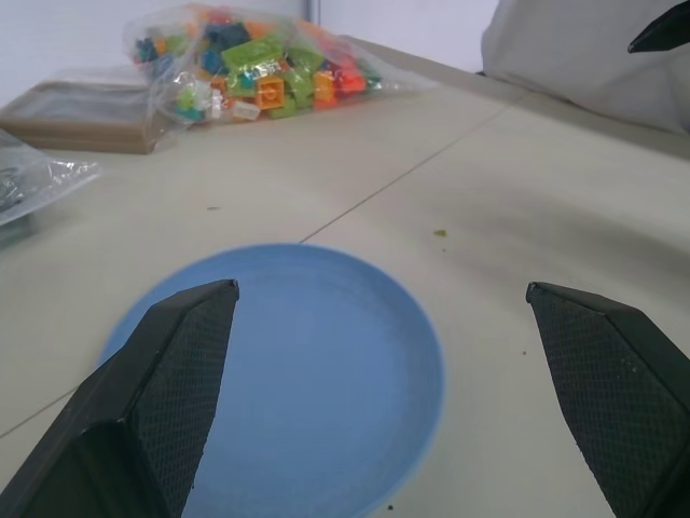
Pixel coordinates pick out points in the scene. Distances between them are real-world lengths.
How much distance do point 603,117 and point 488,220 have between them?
38.9 centimetres

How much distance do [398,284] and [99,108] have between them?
0.408 meters

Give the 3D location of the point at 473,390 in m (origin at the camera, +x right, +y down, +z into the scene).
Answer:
(0.075, 0.075, 0.250)

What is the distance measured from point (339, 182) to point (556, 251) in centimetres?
21.2

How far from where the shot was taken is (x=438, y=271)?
33.3 cm

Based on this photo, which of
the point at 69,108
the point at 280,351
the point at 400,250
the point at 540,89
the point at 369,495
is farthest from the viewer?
the point at 540,89

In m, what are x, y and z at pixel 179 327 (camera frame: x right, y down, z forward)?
(-0.028, 0.011, 0.072)

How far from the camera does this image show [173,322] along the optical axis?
0.240 feet

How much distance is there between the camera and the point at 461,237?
37.1cm

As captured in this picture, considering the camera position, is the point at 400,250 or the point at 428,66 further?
the point at 428,66

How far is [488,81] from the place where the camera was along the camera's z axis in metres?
0.716

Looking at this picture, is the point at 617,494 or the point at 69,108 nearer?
the point at 617,494

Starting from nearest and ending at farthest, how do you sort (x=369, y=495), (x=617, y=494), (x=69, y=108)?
(x=617, y=494) < (x=369, y=495) < (x=69, y=108)

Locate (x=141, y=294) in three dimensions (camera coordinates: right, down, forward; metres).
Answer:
(-0.144, 0.023, 0.299)

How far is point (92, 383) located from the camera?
0.063 m

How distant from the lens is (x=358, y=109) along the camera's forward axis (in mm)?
580

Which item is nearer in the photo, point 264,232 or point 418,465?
point 418,465

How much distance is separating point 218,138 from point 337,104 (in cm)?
17.6

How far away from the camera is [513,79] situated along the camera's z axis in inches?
27.77

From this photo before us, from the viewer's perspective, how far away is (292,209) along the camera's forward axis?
1.276 feet

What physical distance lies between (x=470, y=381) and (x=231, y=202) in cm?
26.0

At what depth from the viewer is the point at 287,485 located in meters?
0.200
